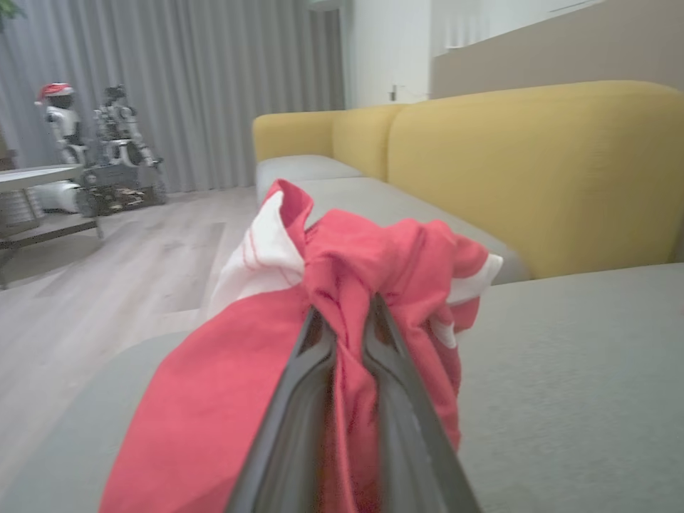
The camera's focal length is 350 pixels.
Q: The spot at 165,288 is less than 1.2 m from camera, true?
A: no
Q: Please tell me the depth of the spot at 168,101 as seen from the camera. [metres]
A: 3.34
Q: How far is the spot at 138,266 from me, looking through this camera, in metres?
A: 1.72
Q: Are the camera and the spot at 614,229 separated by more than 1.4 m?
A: no
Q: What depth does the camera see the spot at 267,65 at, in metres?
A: 3.42
